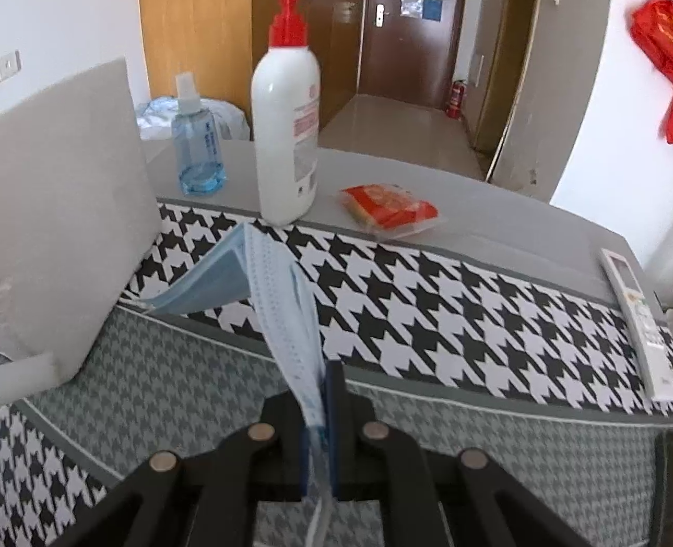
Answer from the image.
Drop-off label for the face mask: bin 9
Input: How far is the blue face mask seen at (264, 290) to point (75, 178)? Spell it out.
Output: Six inches
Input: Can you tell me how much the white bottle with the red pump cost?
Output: No, I can't tell its price from a photo.
Input: Report the point-to-point distance between the blue spray bottle seen at (198, 139) and the red snack packet seen at (389, 207). Spell it out.
Output: Seven inches
Input: In this image, is the blue spray bottle seen at (198, 139) over 5 inches away from the camera?
Output: Yes
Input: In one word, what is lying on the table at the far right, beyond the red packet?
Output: Remote
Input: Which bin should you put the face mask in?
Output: The face mask should go in bin 9.
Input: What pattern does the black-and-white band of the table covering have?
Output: It has a houndstooth pattern.
Input: Which has the larger depth value, the grey table seen at (499, 224) or the red snack packet seen at (389, 207)?
Output: The grey table
